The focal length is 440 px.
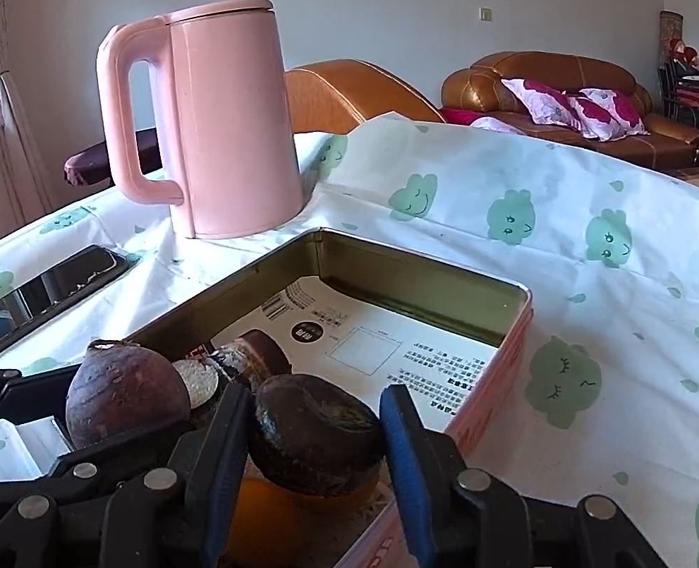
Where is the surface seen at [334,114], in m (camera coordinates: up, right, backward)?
(0.531, -0.040, -1.289)

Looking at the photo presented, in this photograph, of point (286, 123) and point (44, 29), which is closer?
point (286, 123)

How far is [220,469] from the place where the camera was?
0.260 feet

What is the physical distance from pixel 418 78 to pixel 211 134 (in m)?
2.482

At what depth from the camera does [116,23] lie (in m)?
1.700

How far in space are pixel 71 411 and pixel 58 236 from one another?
0.320m

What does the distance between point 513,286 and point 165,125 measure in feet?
1.017

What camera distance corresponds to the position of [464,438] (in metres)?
0.155

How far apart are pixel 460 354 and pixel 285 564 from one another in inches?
5.87

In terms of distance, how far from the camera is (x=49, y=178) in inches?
66.28

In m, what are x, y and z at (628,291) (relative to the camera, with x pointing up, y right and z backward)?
(-0.005, 0.210, -0.276)

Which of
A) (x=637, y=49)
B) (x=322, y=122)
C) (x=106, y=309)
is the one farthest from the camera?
(x=637, y=49)

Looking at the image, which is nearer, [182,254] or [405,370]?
[405,370]

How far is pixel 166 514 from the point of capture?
0.065 metres

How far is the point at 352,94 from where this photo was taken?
125.2cm

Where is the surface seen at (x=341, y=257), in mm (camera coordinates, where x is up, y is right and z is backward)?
(17, -6, -287)

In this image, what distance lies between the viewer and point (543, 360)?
22.6cm

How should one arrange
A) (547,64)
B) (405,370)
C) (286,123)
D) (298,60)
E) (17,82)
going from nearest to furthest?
(405,370), (286,123), (17,82), (298,60), (547,64)

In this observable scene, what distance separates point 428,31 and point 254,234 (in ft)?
8.347

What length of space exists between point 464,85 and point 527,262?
7.916 ft

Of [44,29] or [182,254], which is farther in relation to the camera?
[44,29]

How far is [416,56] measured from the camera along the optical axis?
2.397 metres

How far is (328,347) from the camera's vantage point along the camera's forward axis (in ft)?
0.818
